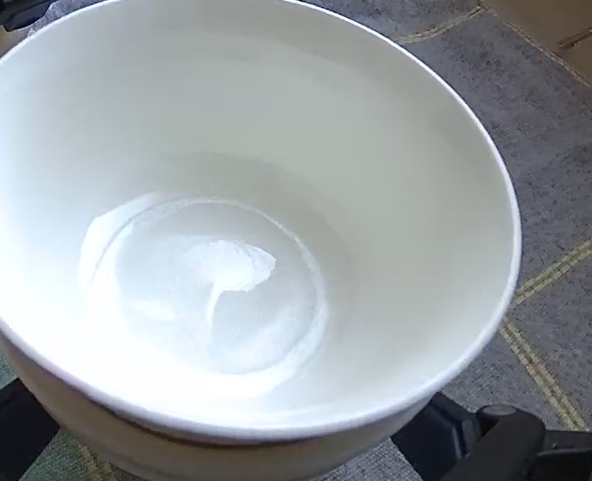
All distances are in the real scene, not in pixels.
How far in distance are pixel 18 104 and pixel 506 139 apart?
241mm

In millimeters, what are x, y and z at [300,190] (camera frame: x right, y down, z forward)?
(1, -12, 147)

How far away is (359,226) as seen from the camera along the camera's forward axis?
0.460 ft

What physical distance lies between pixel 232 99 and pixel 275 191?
24mm

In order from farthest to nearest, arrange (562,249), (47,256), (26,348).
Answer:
(562,249), (47,256), (26,348)

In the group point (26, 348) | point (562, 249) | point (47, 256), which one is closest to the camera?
point (26, 348)

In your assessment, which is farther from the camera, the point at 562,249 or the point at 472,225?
the point at 562,249

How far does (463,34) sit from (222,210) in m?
0.25

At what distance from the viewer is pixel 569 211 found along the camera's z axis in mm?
266

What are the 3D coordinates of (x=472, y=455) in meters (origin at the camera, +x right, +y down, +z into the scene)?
(0.026, 0.031, 0.082)

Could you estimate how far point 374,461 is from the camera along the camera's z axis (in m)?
0.19

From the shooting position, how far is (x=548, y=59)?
334 mm

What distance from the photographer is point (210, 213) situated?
144 mm

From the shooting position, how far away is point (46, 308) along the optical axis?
0.361ft

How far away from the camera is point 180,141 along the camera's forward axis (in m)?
0.14

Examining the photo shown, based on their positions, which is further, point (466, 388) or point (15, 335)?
point (466, 388)

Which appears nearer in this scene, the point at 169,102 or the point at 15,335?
the point at 15,335

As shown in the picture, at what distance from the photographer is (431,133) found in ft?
0.43

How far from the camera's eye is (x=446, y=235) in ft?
0.40

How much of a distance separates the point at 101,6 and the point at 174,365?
78mm

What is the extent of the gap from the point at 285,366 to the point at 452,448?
4.0 cm

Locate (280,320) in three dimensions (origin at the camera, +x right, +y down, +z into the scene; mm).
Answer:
(-3, 17, 133)

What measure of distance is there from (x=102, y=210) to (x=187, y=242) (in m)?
0.02
